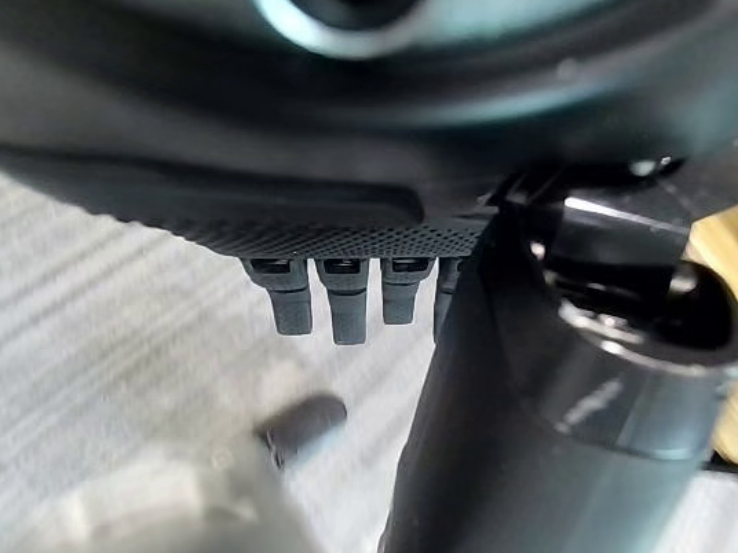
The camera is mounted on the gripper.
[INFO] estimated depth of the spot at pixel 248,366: 0.543 m.
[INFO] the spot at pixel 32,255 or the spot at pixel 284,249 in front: The spot at pixel 284,249.
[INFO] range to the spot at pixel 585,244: 0.053 m.
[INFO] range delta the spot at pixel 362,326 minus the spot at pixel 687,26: 0.145 m.
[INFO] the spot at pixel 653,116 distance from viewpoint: 0.049 m.
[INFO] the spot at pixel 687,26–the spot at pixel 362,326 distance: 0.157 m.
